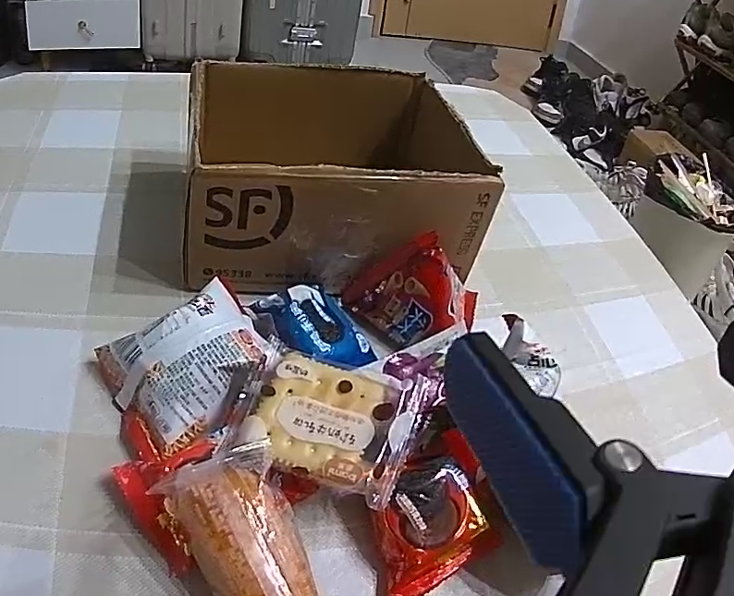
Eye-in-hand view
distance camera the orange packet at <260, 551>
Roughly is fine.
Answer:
About 24 cm from the camera.
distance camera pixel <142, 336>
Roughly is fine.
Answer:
About 32 cm from the camera.
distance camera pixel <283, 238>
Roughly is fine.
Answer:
About 40 cm from the camera.
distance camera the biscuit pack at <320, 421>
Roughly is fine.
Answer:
About 30 cm from the camera.
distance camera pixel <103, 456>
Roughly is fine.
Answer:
About 30 cm from the camera.
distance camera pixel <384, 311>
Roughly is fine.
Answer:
About 42 cm from the camera.
